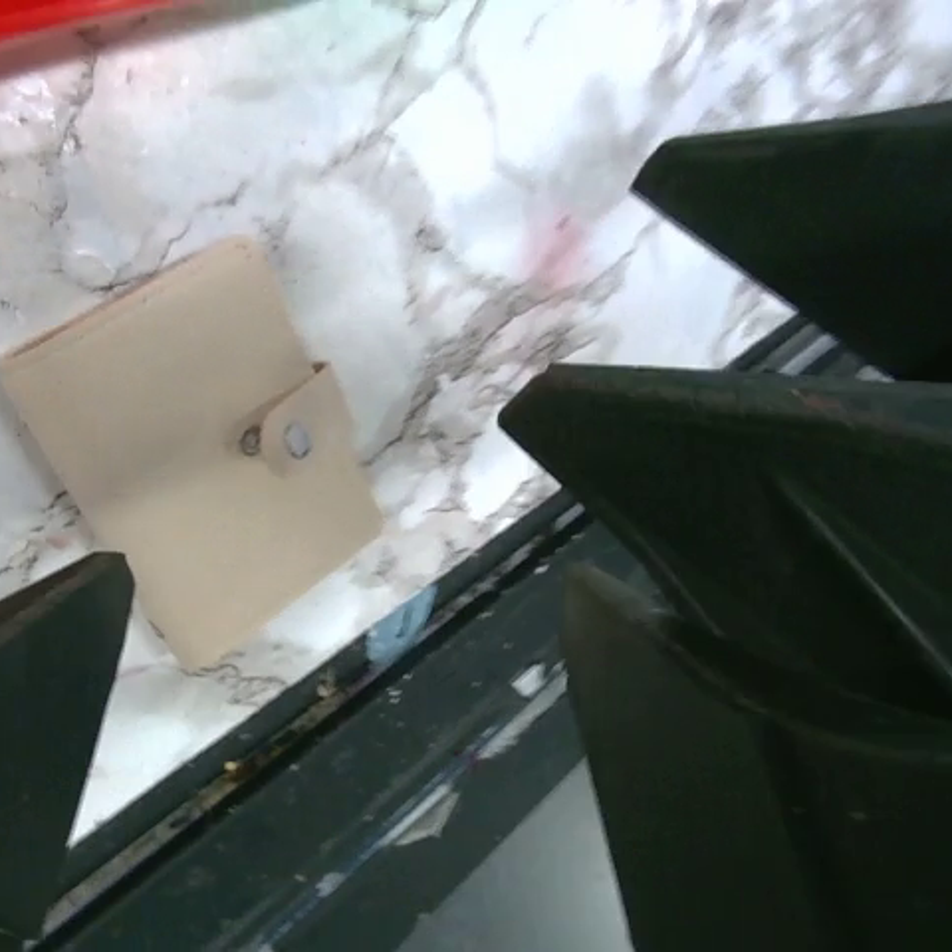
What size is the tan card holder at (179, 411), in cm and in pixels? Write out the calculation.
Actual size ≈ 10.4 cm
Edge pixels: (120, 298), (296, 597)
Size in the image = √((296 - 120)² + (597 - 298)²) = 347 px
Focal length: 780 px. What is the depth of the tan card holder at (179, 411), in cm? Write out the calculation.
Depth = focal length · actual size / size in the image = 780 · 10.4 / 347 = 23.4 cm
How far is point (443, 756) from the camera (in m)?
0.331
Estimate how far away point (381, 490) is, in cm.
27.8
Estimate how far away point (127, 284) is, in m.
0.208
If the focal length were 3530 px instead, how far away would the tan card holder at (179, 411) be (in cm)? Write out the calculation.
Depth = focal length · actual size / size in the image = 3530 · 10.4 / 347 = 105.8 cm
